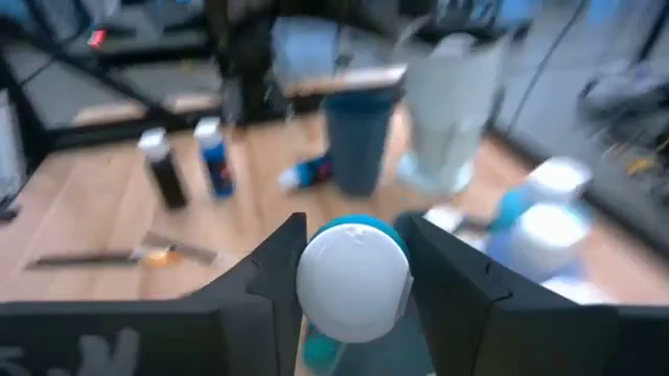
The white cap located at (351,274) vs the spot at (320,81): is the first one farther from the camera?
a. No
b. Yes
a.

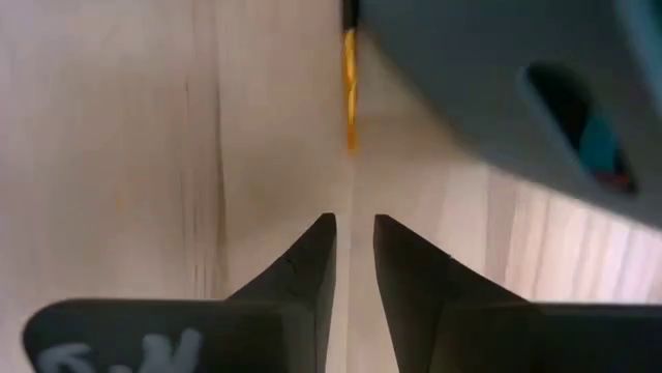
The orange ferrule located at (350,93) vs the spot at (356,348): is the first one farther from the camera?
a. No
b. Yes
a.

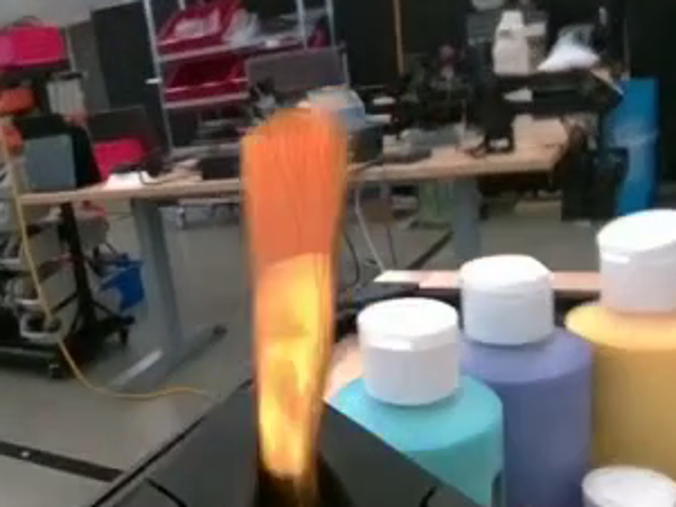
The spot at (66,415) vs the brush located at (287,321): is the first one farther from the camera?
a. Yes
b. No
a.

